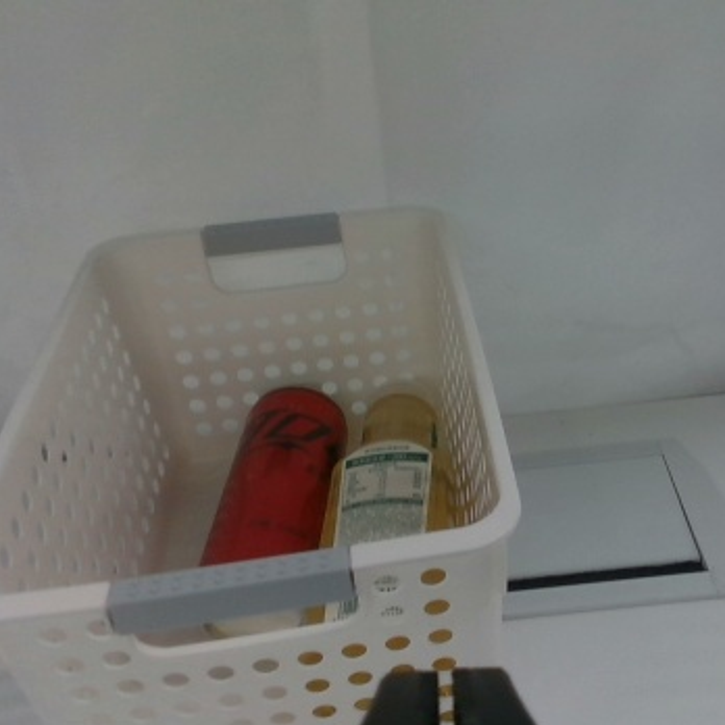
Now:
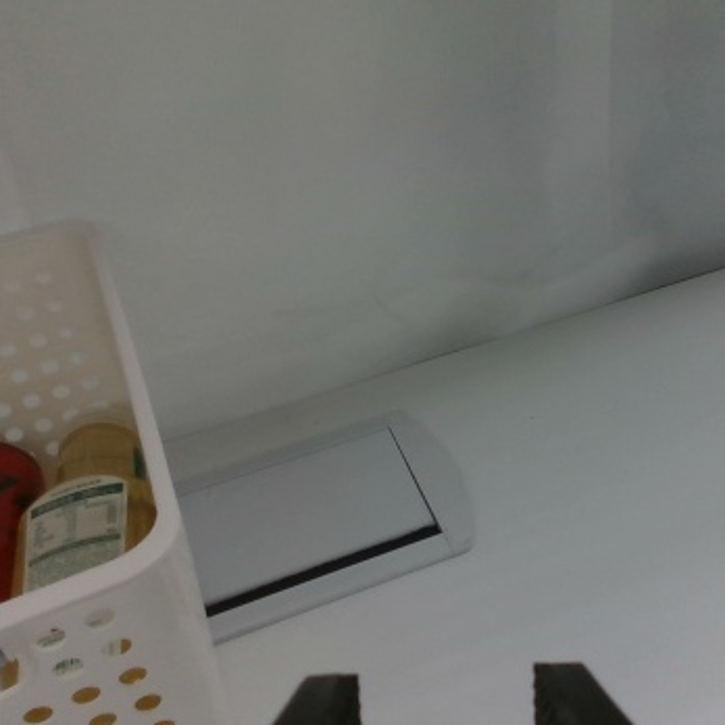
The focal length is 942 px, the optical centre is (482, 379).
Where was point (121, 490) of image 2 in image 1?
[426, 460]
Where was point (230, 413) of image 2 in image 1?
[509, 408]
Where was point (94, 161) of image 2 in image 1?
[454, 155]
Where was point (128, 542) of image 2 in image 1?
[431, 510]
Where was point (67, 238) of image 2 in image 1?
[415, 221]
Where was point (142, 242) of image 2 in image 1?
[475, 235]
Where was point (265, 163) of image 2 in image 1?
[603, 179]
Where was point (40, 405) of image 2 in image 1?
[357, 366]
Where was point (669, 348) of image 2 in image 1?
out of view
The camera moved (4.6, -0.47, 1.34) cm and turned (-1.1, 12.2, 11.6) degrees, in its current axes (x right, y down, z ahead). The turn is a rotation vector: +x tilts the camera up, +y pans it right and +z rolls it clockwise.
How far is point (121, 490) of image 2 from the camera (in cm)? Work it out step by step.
In image 1: (426, 460)
Lens distortion: small
Corrected for the turn = (426, 460) rotated by (1.1, -12.2, -11.6) degrees = (237, 475)
Disparity in x = 237 − 121 = 116 px
Pixels from centre = 237 − 482 = -245 px
Depth = (focal length × move right − pixels from centre × move ahead) / disparity = (942 × 4.6 − (-245) × 1.34) / 116 = (4333.2 − (-328.3)) / 116 = 4661.5 / 116 = 40.2 cm
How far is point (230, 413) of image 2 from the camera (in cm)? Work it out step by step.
In image 1: (509, 408)
Lens distortion: small
Corrected for the turn = (509, 408) rotated by (1.1, -12.2, -11.6) degrees = (311, 405)
Disparity in x = 311 − 230 = 81 px
Pixels from centre = 311 − 482 = -171 px
Depth = (focal length × move right − pixels from centre × move ahead) / disparity = (942 × 4.6 − (-171) × 1.34) / 81 = (4333.2 − (-229.14)) / 81 = 4562.34 / 81 = 56.3 cm
